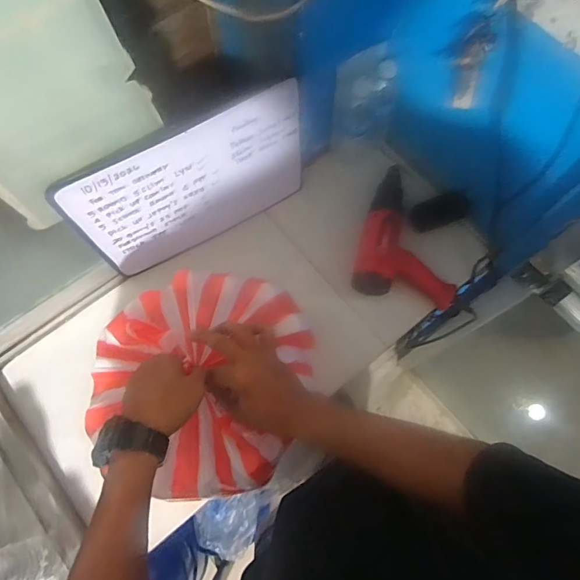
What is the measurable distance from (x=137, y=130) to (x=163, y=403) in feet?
1.20

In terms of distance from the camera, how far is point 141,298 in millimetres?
606

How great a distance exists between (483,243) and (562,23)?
1.286 feet

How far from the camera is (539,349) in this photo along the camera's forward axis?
1478 millimetres

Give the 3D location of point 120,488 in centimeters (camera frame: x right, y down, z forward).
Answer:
(-15.2, 17.8, 39.0)

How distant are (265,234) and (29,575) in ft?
2.13

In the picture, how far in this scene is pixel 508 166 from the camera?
692 mm

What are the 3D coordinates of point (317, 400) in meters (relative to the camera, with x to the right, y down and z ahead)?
(0.031, 0.126, 0.495)

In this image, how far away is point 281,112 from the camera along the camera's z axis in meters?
0.68

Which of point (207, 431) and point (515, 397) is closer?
point (207, 431)

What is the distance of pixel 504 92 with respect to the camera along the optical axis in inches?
24.70

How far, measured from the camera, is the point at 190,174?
67.9 cm

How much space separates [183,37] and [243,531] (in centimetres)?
106.9

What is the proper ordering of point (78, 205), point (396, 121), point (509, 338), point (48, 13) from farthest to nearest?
point (509, 338)
point (396, 121)
point (78, 205)
point (48, 13)

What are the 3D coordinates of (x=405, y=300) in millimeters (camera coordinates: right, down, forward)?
(211, 20, 800)

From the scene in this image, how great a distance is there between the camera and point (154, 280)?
0.87m

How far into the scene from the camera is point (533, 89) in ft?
1.94

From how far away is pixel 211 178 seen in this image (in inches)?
28.13

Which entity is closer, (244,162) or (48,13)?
(48,13)

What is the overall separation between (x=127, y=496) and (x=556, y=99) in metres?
0.68

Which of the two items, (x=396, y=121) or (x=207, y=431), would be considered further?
(x=396, y=121)

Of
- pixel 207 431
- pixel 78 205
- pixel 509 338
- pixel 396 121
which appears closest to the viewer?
pixel 207 431

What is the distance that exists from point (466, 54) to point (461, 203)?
29.3 cm
